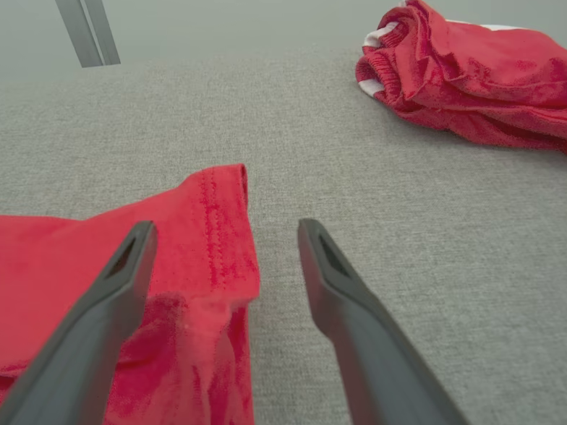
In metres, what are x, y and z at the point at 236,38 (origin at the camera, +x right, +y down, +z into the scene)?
(-0.084, -0.317, 0.633)

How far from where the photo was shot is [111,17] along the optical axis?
57.1 cm

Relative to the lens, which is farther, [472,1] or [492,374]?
[472,1]

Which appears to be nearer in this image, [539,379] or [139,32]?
[539,379]

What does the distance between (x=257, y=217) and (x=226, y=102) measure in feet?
0.402

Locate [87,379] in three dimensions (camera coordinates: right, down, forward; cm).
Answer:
(-3.4, 3.0, 5.8)

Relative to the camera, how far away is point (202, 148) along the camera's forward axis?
0.742 ft

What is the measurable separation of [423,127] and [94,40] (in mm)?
612

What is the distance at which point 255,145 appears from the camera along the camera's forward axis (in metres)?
0.230

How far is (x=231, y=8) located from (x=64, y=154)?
49.3 cm

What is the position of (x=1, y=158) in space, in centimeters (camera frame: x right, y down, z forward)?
(-19.7, -3.8, 21.6)

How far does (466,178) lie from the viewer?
217mm

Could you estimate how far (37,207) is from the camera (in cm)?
18.6

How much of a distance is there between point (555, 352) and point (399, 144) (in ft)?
0.422

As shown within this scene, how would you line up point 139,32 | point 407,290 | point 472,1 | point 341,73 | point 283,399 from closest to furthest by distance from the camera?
point 283,399, point 407,290, point 341,73, point 139,32, point 472,1

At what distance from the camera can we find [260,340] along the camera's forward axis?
0.485 feet

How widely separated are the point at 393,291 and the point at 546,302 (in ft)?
0.204

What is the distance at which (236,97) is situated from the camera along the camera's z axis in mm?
275

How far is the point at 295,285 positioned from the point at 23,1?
0.697 m

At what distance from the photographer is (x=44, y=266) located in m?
0.148

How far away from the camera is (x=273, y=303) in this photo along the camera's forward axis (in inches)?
6.24

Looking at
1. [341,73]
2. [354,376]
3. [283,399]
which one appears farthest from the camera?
[341,73]

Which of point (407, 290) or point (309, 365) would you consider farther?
point (407, 290)
